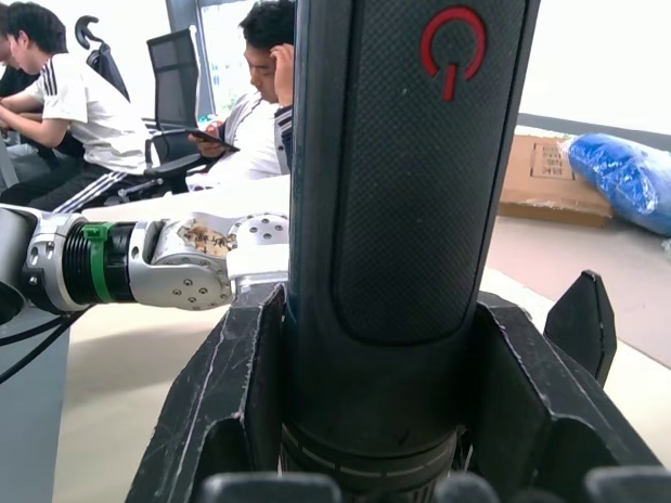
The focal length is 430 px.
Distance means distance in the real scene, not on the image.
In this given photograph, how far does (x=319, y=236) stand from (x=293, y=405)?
35 mm

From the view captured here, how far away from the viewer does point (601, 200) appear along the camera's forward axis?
19.64 inches

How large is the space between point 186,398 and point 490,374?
4.8 cm

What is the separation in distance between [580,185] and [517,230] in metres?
0.11

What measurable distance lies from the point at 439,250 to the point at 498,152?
0.65 inches

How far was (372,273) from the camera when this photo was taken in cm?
6.3

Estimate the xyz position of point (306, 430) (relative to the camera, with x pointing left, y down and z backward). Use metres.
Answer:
(0.005, 0.033, -0.078)

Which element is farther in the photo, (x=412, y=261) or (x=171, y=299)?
(x=171, y=299)

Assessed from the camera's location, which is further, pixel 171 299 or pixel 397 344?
pixel 171 299

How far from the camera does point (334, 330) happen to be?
67mm

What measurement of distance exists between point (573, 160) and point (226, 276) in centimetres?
48.1

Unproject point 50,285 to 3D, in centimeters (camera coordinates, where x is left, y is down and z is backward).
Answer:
(18.1, 2.2, -27.0)

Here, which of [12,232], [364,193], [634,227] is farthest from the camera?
[634,227]

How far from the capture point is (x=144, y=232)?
0.27 m

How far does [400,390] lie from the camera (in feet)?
0.23

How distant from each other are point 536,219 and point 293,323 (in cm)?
52.8

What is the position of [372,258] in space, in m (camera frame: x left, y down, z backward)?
(-0.006, 0.001, -0.062)

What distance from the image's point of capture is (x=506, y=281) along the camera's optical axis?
0.40 meters

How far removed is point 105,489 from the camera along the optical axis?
0.740ft

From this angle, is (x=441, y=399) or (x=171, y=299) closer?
(x=441, y=399)

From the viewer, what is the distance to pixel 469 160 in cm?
6.0

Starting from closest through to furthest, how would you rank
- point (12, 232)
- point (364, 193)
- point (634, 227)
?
point (364, 193) < point (12, 232) < point (634, 227)

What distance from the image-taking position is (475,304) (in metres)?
0.07
